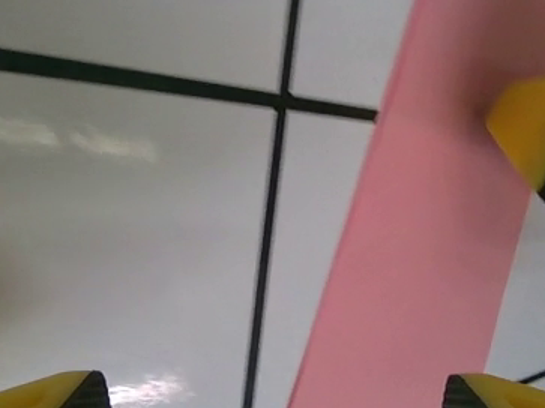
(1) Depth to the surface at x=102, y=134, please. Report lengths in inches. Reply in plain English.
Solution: Measured from the camera, the surface at x=102, y=134 is 4.4 in away.
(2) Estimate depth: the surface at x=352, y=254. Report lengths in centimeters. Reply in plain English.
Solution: Along the camera's viewing axis, the surface at x=352, y=254 is 16.5 cm out.
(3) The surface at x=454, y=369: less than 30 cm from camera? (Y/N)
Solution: Y
